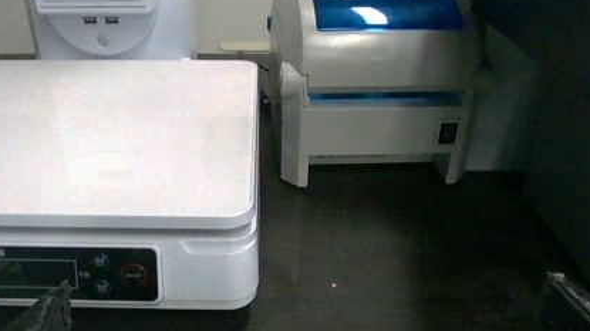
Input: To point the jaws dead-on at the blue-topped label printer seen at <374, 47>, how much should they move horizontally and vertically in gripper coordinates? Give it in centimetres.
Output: 9.2 centimetres to the right; 7.8 centimetres down.
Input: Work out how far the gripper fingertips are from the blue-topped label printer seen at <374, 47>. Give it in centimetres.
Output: Approx. 41.1 centimetres.
